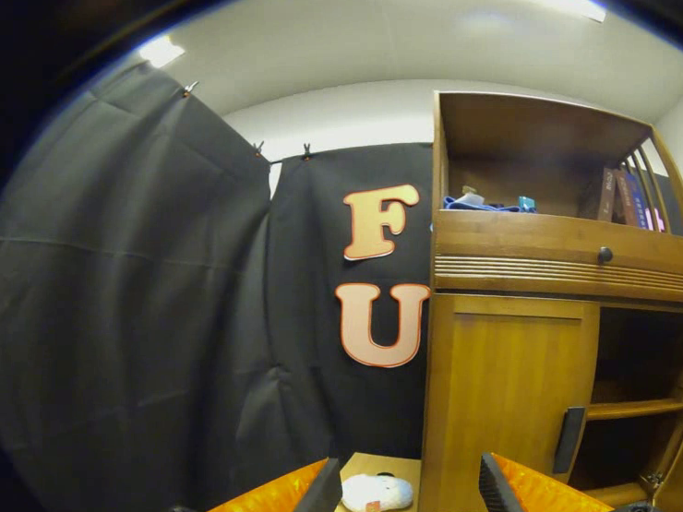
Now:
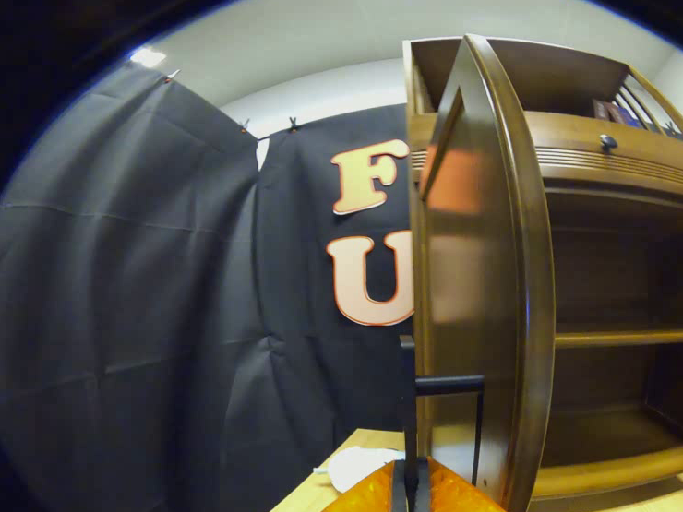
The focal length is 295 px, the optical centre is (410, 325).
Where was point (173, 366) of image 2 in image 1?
[193, 396]
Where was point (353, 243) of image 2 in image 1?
[360, 289]
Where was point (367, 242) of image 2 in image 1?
[374, 290]
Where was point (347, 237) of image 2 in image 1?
[355, 283]
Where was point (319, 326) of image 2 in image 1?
[323, 359]
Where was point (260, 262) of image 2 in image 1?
[271, 296]
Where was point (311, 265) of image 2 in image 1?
[318, 302]
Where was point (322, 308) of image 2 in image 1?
[327, 343]
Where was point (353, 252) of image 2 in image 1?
[360, 298]
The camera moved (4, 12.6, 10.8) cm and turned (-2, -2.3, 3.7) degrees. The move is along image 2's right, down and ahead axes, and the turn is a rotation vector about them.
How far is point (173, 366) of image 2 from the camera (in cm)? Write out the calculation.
Same point in image 1: (193, 396)
Lens distortion: too large to triangulate
Depth by eye ≈ 59.3 cm
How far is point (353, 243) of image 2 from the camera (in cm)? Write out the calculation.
Same point in image 1: (360, 289)
Lens distortion: too large to triangulate
Depth by eye ≈ 89.7 cm
